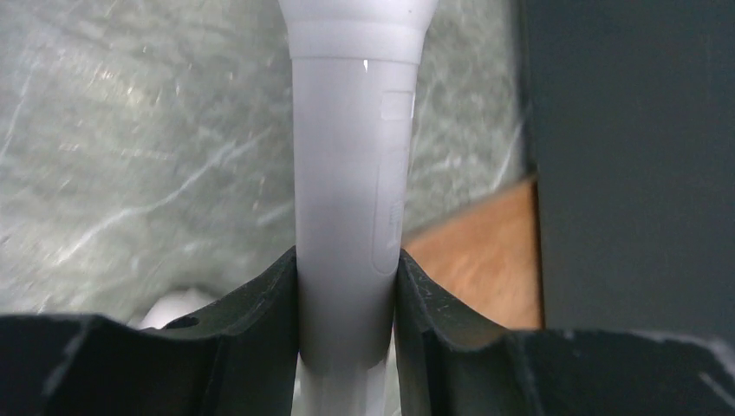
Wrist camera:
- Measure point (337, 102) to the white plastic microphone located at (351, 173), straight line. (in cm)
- 1.7 centimeters
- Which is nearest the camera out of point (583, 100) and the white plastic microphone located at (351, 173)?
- the white plastic microphone located at (351, 173)
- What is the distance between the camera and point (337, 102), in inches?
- 3.4 inches
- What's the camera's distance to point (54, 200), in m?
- 0.183 meters
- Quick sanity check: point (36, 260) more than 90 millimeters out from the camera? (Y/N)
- Y
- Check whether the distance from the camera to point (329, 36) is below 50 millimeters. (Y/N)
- N
